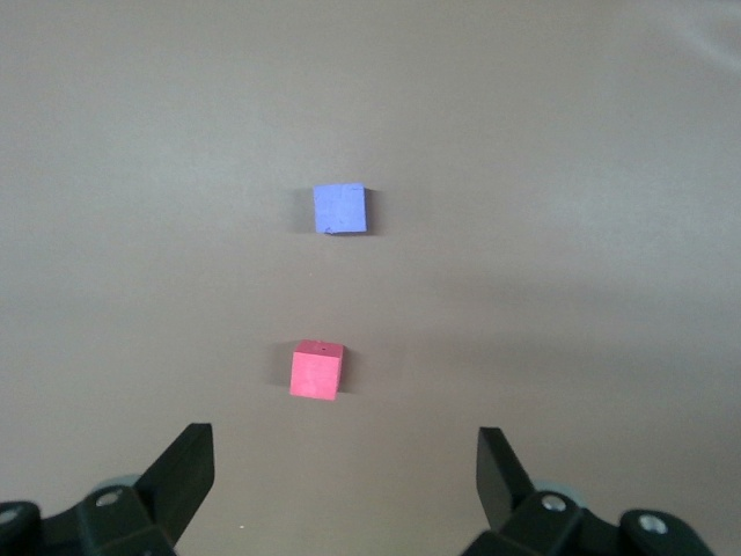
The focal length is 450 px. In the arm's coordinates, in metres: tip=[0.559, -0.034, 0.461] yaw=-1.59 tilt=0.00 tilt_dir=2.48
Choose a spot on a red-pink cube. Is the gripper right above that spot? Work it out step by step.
Red-pink cube: at (317, 359)
Where the gripper would land: (367, 297)
Error right in the image ≈ -0.066 m
Error up in the image ≈ -0.072 m
Image right, in the arm's axes = (cos(yaw), sin(yaw)) = (cos(-1.59), sin(-1.59)) = (-0.019, -1.000)
Image up, in the arm's axes = (-sin(yaw), cos(yaw)) = (1.000, -0.019)
Move = error right * image right + error up * image up = -0.066 * (-0.019, -1.000) + (-0.072) * (1.000, -0.019) = (-0.071, 0.067) m
Target = tip + move = (0.559, -0.034) + (-0.071, 0.067) = (0.488, 0.033) m
Distance to move = sqrt((-0.071)^2 + 0.067^2) = 0.098 m
Lined up (within 0.02 m)? 0.098 >= 0.02, so no
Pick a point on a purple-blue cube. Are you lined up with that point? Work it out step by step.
Purple-blue cube: at (338, 203)
Where the gripper would land: (367, 297)
Error right in the image ≈ -0.032 m
Error up in the image ≈ 0.126 m
Image right, in the arm's axes = (cos(yaw), sin(yaw)) = (cos(-1.59), sin(-1.59)) = (-0.019, -1.000)
Image up, in the arm's axes = (-sin(yaw), cos(yaw)) = (1.000, -0.019)
Move = error right * image right + error up * image up = -0.032 * (-0.019, -1.000) + 0.126 * (1.000, -0.019) = (0.127, 0.030) m
Target = tip + move = (0.559, -0.034) + (0.127, 0.030) = (0.686, -0.004) m
Distance to move = sqrt(0.127^2 + 0.030^2) = 0.130 m
Lined up (within 0.02 m)? 0.130 >= 0.02, so no
